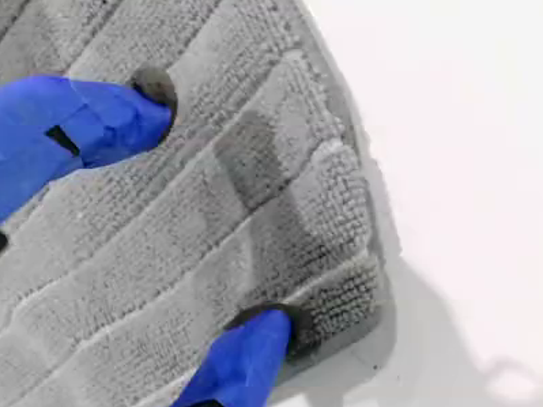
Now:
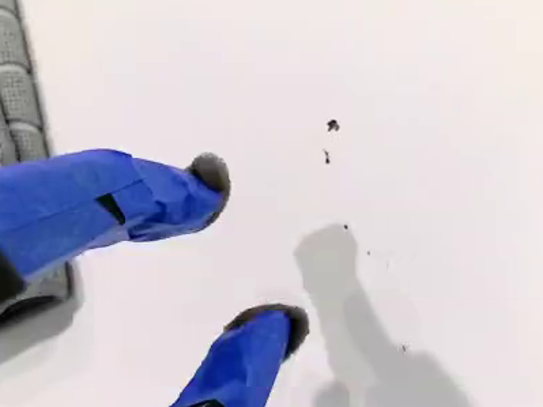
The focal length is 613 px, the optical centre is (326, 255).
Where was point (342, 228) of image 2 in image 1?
moved
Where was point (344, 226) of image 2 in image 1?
moved
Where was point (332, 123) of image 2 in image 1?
moved
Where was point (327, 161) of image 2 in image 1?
moved
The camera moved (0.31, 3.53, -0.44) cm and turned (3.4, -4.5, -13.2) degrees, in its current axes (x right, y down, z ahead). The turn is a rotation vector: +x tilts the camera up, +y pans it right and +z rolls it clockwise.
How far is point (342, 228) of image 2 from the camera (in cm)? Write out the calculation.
In image 1: it moved, so can't triangulate
Depth by eye ≈ 15.9 cm
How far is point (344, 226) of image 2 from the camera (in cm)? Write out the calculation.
In image 1: it moved, so can't triangulate
Depth by eye ≈ 15.9 cm
